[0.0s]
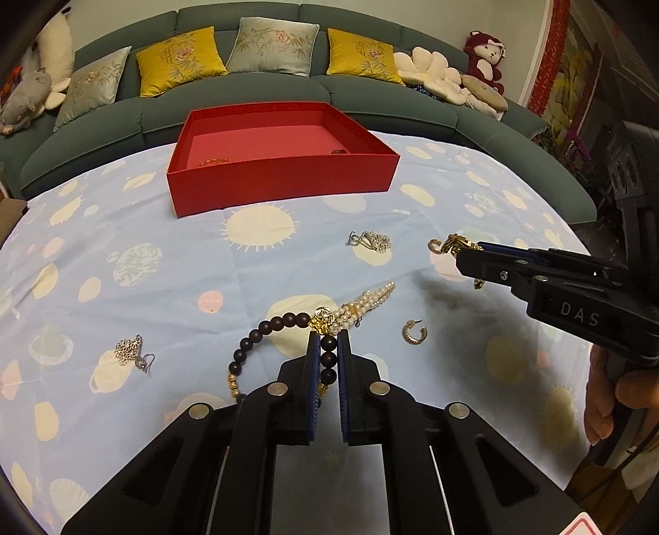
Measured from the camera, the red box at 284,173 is 0.223 m away.
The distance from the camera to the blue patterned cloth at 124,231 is 0.191 m.
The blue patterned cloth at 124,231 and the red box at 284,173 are 0.175 m apart.
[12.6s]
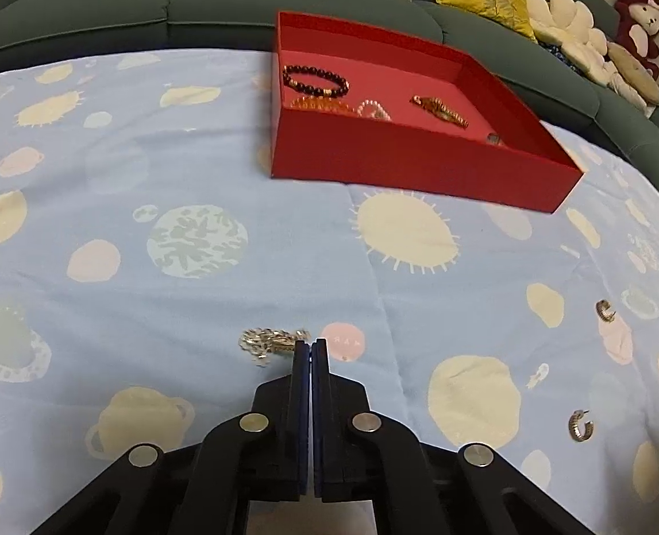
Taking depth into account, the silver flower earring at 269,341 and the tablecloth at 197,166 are 0.121 m apart.
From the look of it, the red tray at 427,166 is 0.212 m from the camera.
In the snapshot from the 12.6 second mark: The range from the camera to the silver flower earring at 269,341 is 0.145 m.
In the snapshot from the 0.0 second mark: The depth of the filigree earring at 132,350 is 0.127 m.
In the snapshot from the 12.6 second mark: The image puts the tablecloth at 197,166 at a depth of 0.200 m.
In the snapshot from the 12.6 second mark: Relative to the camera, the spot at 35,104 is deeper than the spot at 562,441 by 0.076 m.
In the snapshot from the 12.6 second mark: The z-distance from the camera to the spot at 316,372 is 0.103 m.
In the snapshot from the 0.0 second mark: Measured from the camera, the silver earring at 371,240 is 0.226 m away.
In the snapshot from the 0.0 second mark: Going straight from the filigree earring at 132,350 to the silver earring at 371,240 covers 0.212 m.
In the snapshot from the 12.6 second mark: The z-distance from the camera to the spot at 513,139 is 0.306 m.
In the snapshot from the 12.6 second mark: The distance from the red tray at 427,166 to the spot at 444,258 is 0.060 m.
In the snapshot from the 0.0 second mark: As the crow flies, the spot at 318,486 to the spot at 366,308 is 0.120 m.
